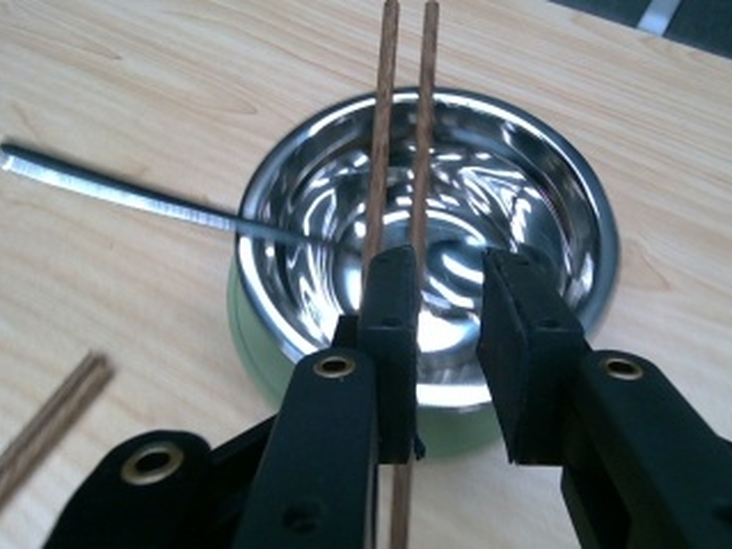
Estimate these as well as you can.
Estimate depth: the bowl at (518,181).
Roughly 205 mm
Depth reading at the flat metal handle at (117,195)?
Roughly 260 mm
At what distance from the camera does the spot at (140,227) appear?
Roughly 250 mm
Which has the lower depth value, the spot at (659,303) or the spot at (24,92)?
The spot at (659,303)
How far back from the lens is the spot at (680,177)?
Roughly 244 mm
